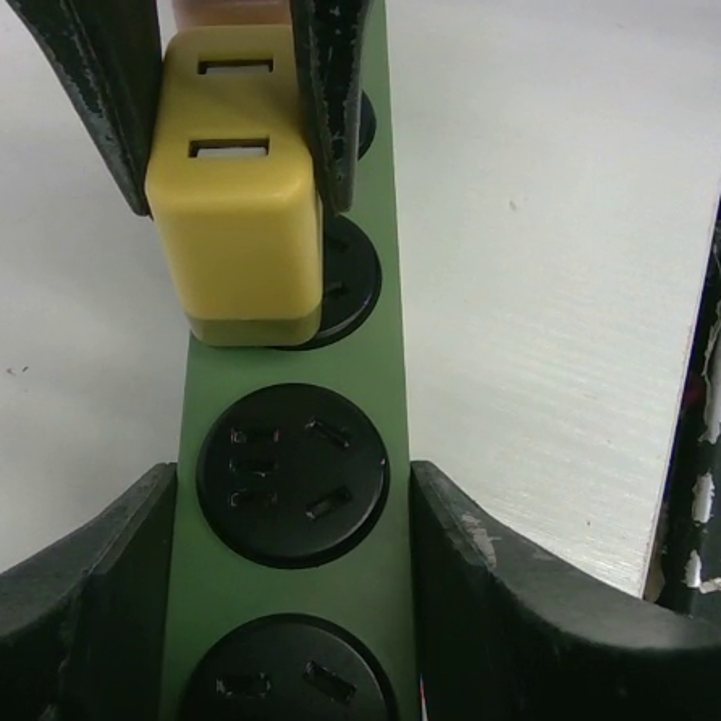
Question: Printing this photo line by line beginning at the top, would the green power strip at (230,590) start printing later than the yellow plug at (230,173)?
Answer: yes

Question: If you covered the right half of this photo with your hand, would most of the yellow plug at (230,173) still be visible?
Answer: yes

